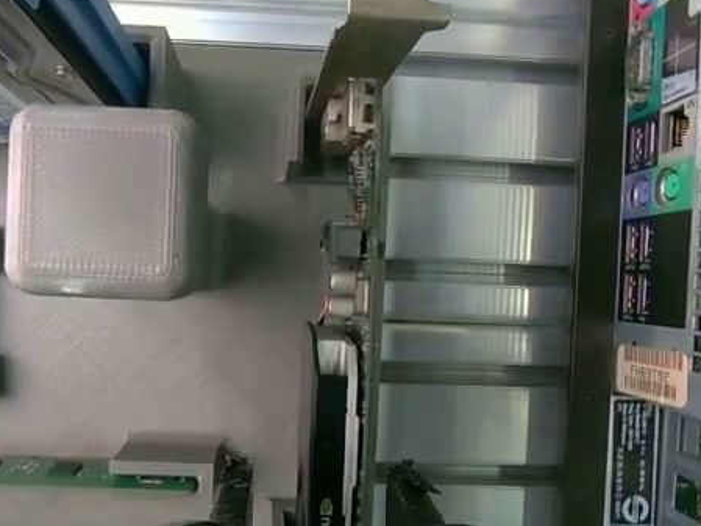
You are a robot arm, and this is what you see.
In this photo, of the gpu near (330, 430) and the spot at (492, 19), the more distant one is the spot at (492, 19).
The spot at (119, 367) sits 22 cm from the camera.
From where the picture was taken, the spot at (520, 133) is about 25 cm away.
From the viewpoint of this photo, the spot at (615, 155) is 23 cm away.
